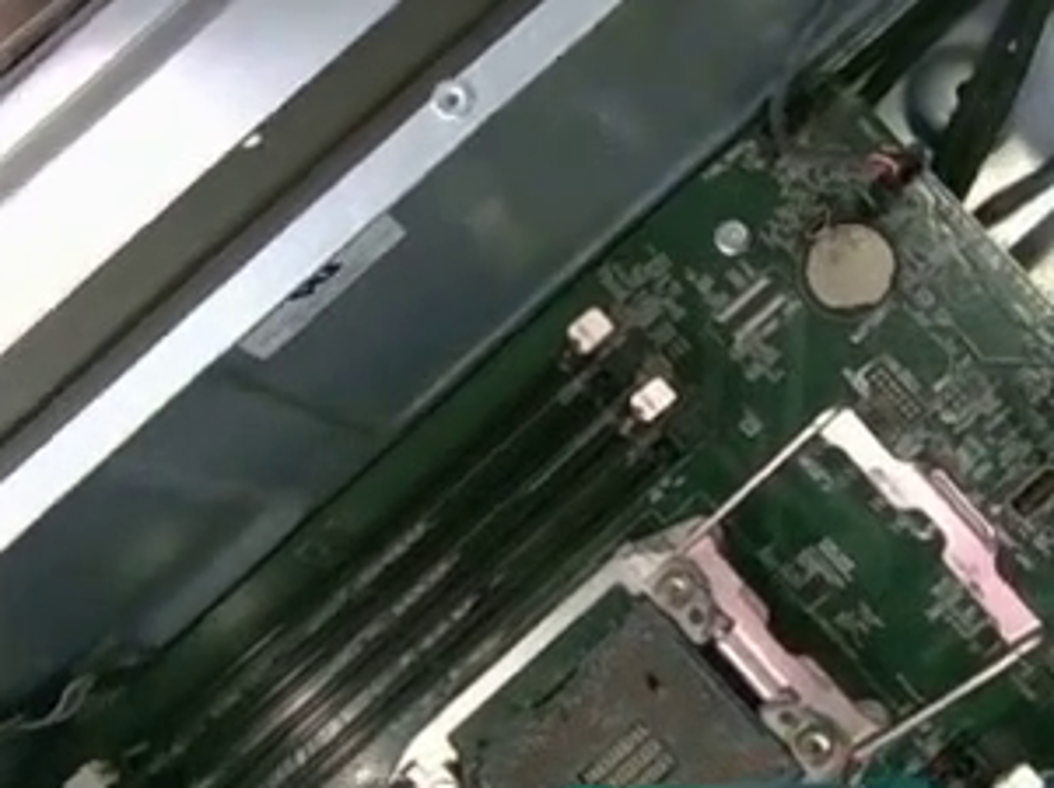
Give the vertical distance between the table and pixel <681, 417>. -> 26 millimetres.
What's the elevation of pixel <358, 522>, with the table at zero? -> 21 millimetres.
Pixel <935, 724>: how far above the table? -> 16 millimetres.
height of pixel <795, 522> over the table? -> 17 millimetres.
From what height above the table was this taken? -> 335 millimetres.
